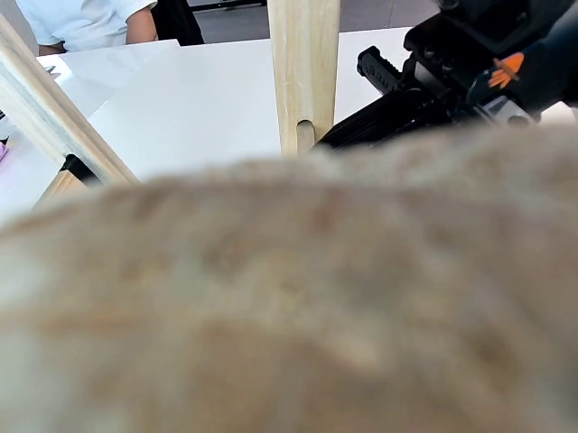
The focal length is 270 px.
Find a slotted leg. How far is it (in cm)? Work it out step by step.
Pixel: (305, 72)
Endpoints: (275, 78), (336, 78)
Size in the image = 336 - 275 = 61 px
Actual size ≈ 3.1 cm
Distance = focal length * actual size / size in the image = 270 * 3.1 / 61 = 13.7 cm
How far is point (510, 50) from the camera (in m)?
0.12
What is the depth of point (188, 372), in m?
0.06
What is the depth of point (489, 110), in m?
0.14
